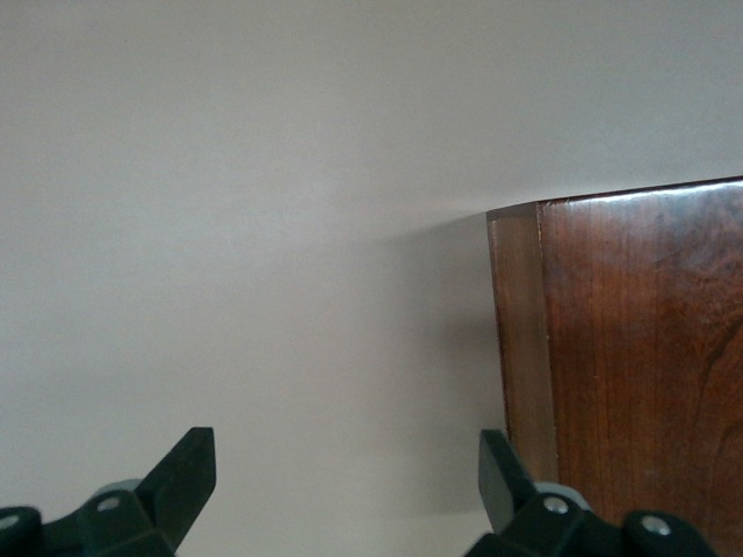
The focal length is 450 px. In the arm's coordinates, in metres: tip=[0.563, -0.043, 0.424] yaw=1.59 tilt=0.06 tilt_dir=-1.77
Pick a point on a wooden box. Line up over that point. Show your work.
Wooden box: pixel (618, 284)
Going straight down, the gripper lands at: (386, 305)
Gap right in the picture ≈ 0.198 m
Gap up in the picture ≈ 0.041 m
Picture right, in the arm's axes = (cos(yaw), sin(yaw)) = (cos(1.59), sin(1.59)) = (-0.019, 1.000)
Picture up, in the arm's axes = (-sin(yaw), cos(yaw)) = (-1.000, -0.019)
Move = gap right × picture right + gap up × picture up = 0.198 × (-0.019, 1.000) + 0.041 × (-1.000, -0.019) = (-0.045, 0.197) m
Target = tip + move = (0.563, -0.043) + (-0.045, 0.197) = (0.518, 0.154) m
Length of the move = √((-0.045)² + 0.197²) = 0.202 m
Lined up already (within 0.02 m)? 0.202 ≥ 0.02, so no
